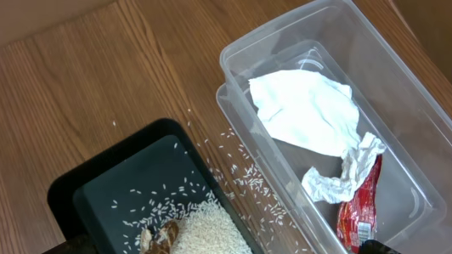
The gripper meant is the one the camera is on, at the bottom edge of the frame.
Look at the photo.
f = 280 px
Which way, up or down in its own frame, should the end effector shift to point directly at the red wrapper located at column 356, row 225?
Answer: down
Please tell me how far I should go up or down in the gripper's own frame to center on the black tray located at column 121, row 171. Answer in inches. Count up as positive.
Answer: -4.6
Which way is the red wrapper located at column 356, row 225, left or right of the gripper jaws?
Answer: right
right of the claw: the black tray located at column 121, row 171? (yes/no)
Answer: No.
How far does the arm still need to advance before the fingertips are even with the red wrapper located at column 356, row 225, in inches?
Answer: 8.3
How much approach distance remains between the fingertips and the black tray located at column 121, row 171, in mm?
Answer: 261
